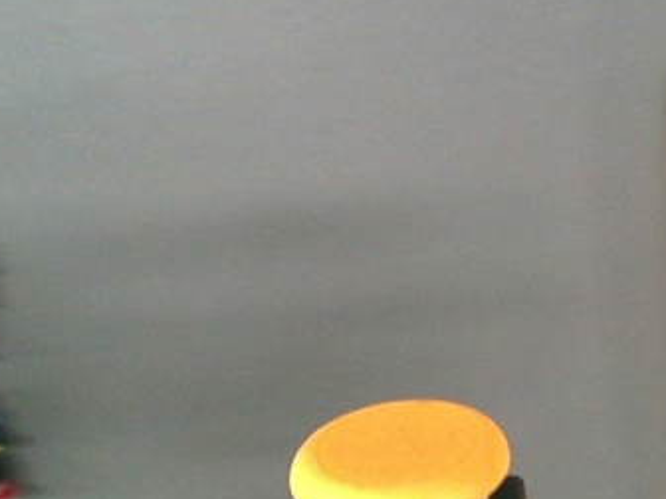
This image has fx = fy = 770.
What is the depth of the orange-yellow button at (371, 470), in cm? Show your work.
Real size: about 3.9 cm
Edges: (289, 477), (508, 459)
Size in the image = sqrt((508 - 289)^2 + (477 - 459)^2) = 220 px
Depth = focal length * real size / size in the image = 770 * 3.9 / 220 = 13.7 cm
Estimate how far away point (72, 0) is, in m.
0.398
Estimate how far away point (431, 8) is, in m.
0.375
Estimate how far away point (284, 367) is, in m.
0.451
